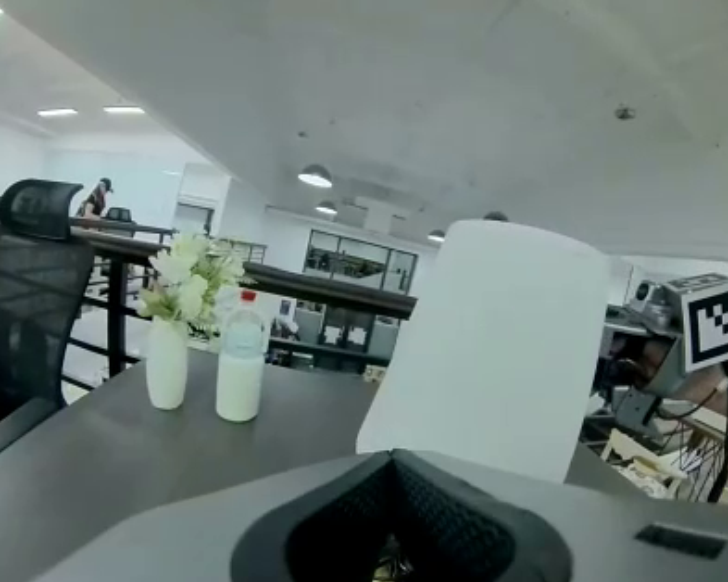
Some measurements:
does point 160,199 exceed 640 centimeters in distance from the camera
no
Of point 241,101 and point 476,234, which has the smaller depth?
point 476,234
Judging by depth only, is point 315,82 nearer to the viewer than point 491,253?
no
distance from camera to point 562,317?
12.9 centimeters
Find the distance between point 560,390 and the camera.
12.6 centimeters
How much distance lies between point 562,317 and point 160,199, point to point?
596.2 centimeters
